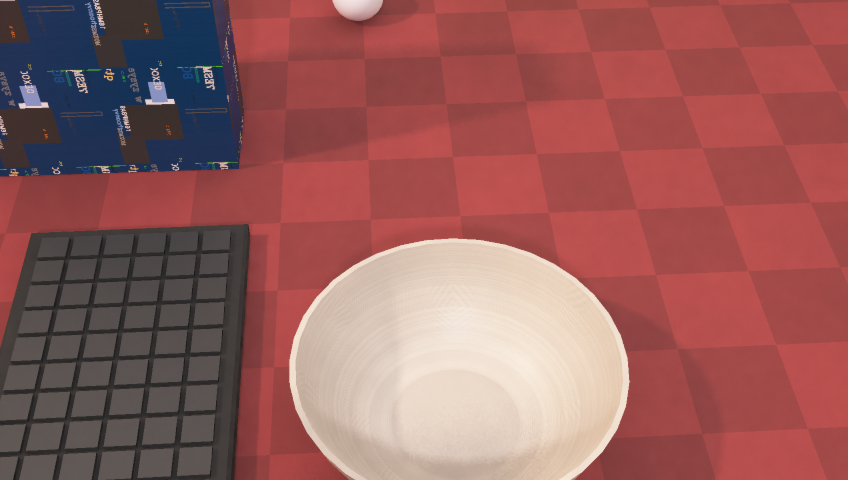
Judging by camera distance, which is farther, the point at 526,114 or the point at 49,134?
the point at 526,114

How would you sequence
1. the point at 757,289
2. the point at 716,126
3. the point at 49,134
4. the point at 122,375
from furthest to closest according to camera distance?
the point at 716,126
the point at 49,134
the point at 757,289
the point at 122,375

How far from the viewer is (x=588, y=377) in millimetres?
540

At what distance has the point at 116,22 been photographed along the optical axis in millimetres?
608

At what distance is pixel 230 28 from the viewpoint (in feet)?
2.22

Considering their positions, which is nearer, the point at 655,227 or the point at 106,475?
the point at 106,475

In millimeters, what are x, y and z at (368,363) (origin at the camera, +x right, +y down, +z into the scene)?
(-30, 66, 565)

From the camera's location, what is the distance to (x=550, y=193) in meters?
0.68

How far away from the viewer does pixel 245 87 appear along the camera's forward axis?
755 millimetres

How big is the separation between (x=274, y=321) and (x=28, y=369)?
13.4cm

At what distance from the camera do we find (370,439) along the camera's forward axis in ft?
1.77

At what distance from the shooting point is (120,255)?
0.62 m

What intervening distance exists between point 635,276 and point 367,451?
0.20 m

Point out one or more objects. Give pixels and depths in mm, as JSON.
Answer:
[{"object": "bowl", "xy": [458, 367], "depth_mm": 577}]

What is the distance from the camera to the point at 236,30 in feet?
2.64

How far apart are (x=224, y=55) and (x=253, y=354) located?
0.19 metres

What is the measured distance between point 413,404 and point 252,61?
1.086 ft

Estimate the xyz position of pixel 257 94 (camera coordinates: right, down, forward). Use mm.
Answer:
(-118, -103, 750)
